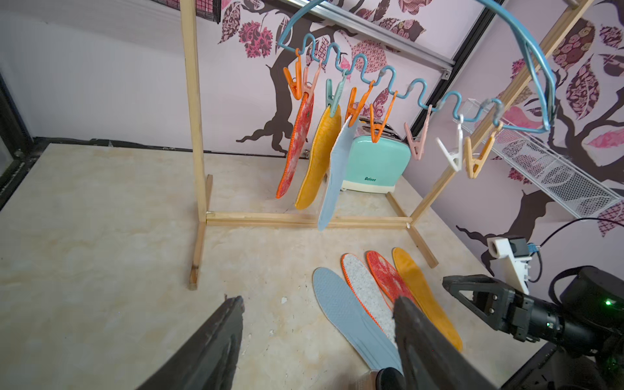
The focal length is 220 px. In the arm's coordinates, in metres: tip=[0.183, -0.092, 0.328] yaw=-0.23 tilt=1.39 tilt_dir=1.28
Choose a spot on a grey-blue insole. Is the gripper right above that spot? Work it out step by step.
Grey-blue insole: at (336, 178)
Where the gripper would land: below the image
Offset right in the image ≈ 0.087 m
Offset up in the image ≈ 0.306 m
Image right, in the arm's axes = (cos(yaw), sin(yaw)) = (cos(-0.23), sin(-0.23)) = (0.974, -0.228)
Image up, in the arm's axes = (-sin(yaw), cos(yaw)) = (0.228, 0.974)
Move = offset right * image right + offset up * image up = 0.087 * (0.974, -0.228) + 0.306 * (0.228, 0.974) = (0.155, 0.278) m
Target = tip + move = (0.183, -0.092) + (0.155, 0.278) = (0.338, 0.186) m
Length of the move = sqrt(0.155^2 + 0.278^2) = 0.318 m
Lined up (within 0.02 m)? 0.318 >= 0.02, so no
